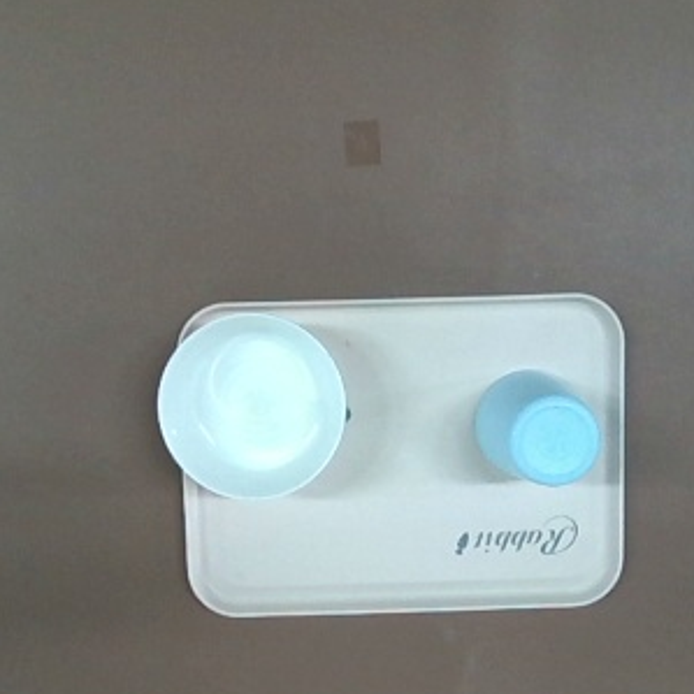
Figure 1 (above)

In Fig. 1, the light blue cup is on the right.
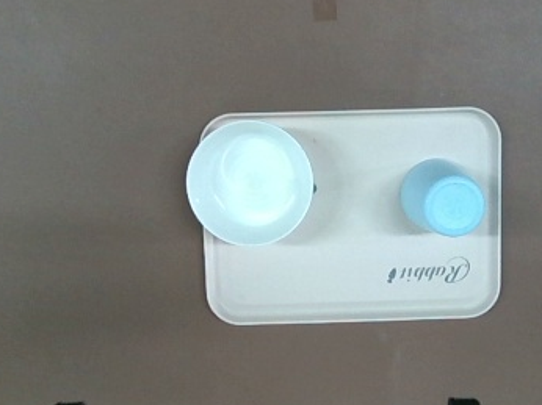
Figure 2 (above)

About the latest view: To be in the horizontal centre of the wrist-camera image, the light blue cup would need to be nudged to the left.
